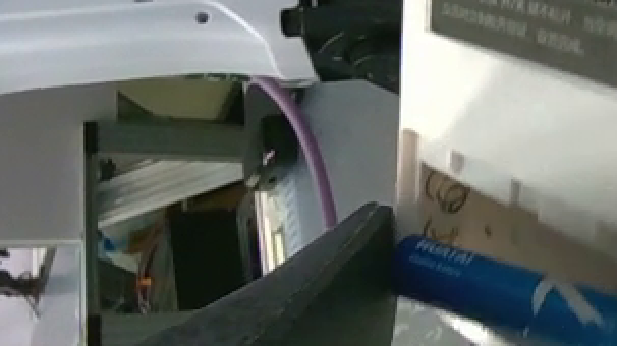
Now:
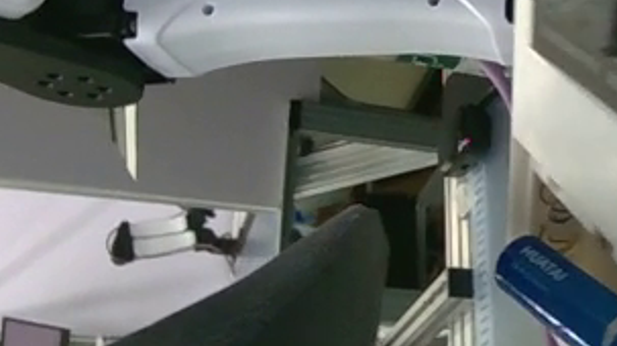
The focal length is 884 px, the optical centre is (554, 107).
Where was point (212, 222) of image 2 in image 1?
[7, 263]
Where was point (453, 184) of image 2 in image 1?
[263, 198]
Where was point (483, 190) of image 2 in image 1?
[294, 202]
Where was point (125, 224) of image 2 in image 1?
out of view
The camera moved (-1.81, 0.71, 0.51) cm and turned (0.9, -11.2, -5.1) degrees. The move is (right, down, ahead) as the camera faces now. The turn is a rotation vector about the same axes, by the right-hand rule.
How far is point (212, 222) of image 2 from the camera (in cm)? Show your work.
Same point in image 1: (7, 263)
Lens distortion: too large to triangulate
Depth ≈ 311.6 cm
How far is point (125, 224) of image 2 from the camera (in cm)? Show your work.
Same point in image 1: out of view, so can't triangulate
Depth ≈ 302.6 cm
